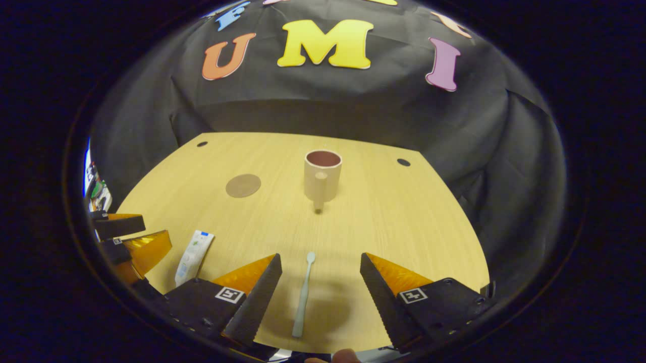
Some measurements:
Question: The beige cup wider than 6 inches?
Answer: No

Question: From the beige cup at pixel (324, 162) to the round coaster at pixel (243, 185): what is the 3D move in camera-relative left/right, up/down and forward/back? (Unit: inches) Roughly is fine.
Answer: 8 left, then 2 down, then 1 forward

